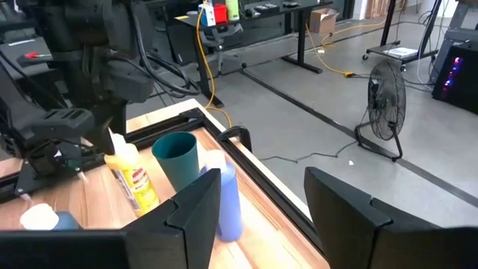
Input: To blur out the white cap at pixel <39, 219> for privacy, which half of the image can stay sharp, right or left? Return JSON.
Output: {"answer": "right"}
Input: If someone denied that the yellow bottle at pixel <128, 170> is nearer the camera than the white cap at pixel <39, 219>, would they be wrong or right? Return JSON.
Output: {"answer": "right"}
Input: If a left-to-right scan line sweeps across the photo, does it pass the gripper before or after the white cap at pixel <39, 219>? Return JSON.
Output: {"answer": "after"}
Input: Suppose the yellow bottle at pixel <128, 170> is slid to the right in the camera's view while the gripper stays still. Relative to the gripper, is the yellow bottle at pixel <128, 170> moving away from it or toward it? Return JSON.
Output: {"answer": "toward it"}
Input: Assuming the lens faces south, is the yellow bottle at pixel <128, 170> east or west of the blue bottle at pixel <229, 229>? Return JSON.
Output: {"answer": "east"}
